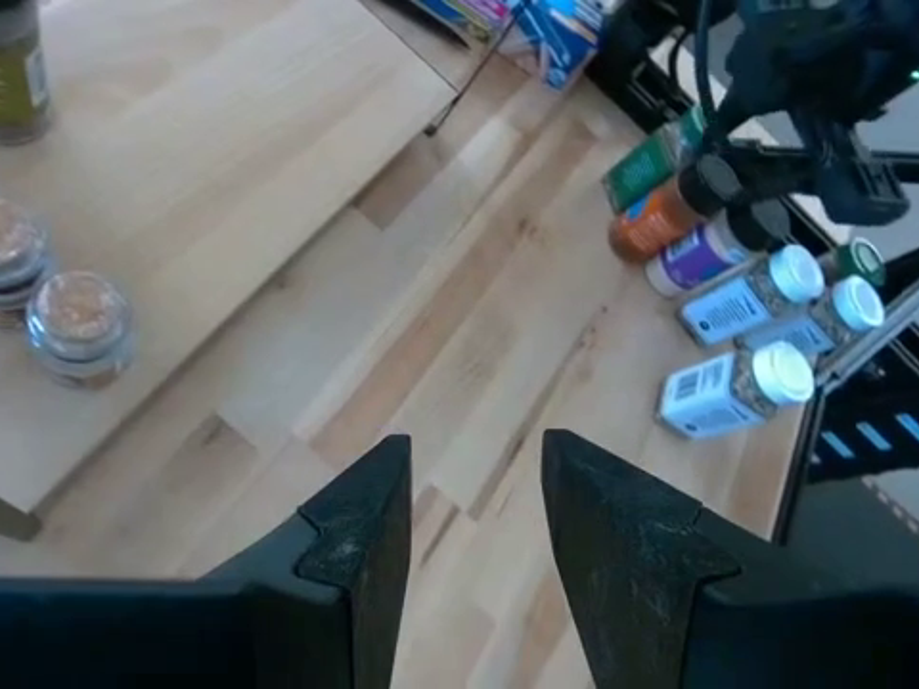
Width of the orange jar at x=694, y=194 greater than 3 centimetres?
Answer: Yes
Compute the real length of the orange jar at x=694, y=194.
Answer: ~11.2 centimetres
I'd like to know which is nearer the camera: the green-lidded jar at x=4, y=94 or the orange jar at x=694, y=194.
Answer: The green-lidded jar
